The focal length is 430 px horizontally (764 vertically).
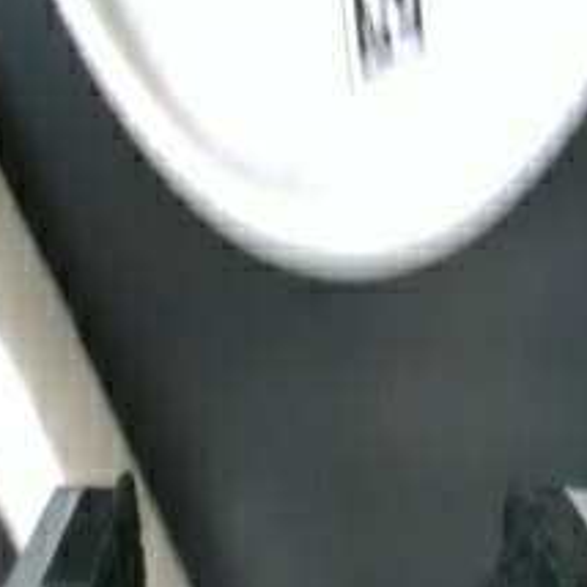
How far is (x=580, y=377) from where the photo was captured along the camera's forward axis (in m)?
0.154

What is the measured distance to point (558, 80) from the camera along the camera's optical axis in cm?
13.7

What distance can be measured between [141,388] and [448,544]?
0.119 meters

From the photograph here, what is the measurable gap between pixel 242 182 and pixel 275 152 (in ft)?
0.040

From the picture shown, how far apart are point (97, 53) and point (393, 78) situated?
8.9 centimetres

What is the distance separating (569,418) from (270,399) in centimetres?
10.8

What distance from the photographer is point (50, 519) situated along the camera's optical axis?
74 millimetres

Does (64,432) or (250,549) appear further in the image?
(250,549)

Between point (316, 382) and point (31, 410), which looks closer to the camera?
point (31, 410)

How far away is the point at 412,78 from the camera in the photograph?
138 millimetres

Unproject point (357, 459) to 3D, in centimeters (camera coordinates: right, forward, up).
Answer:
(2.4, 15.9, -3.4)

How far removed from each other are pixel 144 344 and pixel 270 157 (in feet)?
0.188

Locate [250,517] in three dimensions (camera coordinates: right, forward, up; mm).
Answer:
(-16, 161, -47)

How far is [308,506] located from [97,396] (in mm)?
77

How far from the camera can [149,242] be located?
0.145 metres

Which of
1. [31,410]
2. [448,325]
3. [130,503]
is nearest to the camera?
[130,503]

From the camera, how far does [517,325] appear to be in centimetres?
15.0

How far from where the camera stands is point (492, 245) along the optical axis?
14.5cm

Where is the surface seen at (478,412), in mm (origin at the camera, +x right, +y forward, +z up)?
(66, 156, -24)

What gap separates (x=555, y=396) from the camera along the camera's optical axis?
0.511ft

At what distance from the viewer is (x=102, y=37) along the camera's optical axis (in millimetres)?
123

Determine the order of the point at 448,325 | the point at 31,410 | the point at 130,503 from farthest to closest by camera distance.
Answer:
the point at 448,325 → the point at 31,410 → the point at 130,503
